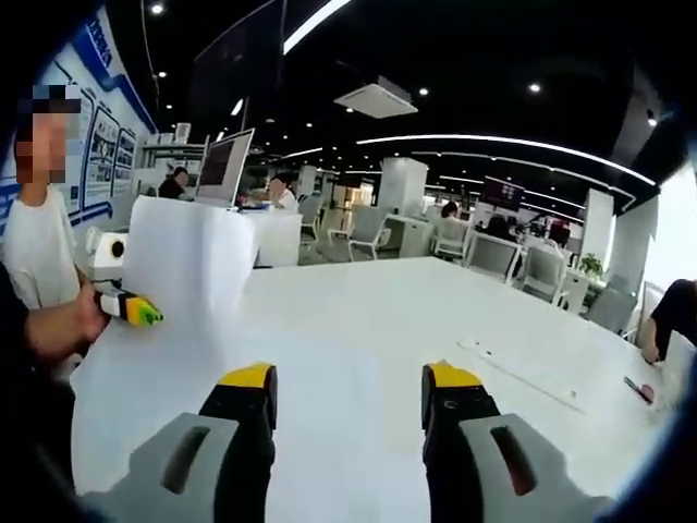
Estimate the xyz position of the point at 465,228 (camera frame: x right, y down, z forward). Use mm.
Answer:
(1792, -555, 3174)

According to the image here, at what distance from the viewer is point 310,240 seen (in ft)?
9.154

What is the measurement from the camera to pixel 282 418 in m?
0.187

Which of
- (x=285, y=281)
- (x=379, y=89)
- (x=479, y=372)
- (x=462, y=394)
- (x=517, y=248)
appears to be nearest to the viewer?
(x=462, y=394)

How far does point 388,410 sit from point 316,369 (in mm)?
105

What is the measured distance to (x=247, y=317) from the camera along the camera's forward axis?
35.8 cm

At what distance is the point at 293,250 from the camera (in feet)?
6.803

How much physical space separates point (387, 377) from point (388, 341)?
87 millimetres

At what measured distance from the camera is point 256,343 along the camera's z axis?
11.72 inches

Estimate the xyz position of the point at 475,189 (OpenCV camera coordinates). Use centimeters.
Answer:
(296.1, -176.6, 458.2)

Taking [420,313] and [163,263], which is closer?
[163,263]

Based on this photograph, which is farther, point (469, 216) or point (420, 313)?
point (469, 216)

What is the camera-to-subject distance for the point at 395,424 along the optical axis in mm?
197

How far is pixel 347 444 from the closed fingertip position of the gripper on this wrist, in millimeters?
124

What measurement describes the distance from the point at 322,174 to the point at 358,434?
5.373m

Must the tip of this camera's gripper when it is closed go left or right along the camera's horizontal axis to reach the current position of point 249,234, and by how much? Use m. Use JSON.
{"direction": "left", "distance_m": 0.096}

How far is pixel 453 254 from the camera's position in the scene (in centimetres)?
317.7

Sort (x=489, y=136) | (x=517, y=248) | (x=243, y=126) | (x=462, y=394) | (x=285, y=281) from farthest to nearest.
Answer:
1. (x=489, y=136)
2. (x=517, y=248)
3. (x=243, y=126)
4. (x=285, y=281)
5. (x=462, y=394)

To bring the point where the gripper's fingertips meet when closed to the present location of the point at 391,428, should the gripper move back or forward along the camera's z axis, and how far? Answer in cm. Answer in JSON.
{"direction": "forward", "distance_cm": 6.4}

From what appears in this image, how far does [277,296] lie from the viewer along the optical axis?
0.453m

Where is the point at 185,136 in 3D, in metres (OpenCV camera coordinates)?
(-3.115, -2.437, 3.029)

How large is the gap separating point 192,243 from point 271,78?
3.778m

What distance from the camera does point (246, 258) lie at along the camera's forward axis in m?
0.181

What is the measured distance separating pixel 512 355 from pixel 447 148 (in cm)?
534.6

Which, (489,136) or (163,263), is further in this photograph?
(489,136)

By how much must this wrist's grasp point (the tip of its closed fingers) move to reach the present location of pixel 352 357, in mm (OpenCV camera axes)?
(-7, 77, 178)

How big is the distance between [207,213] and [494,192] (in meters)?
3.037
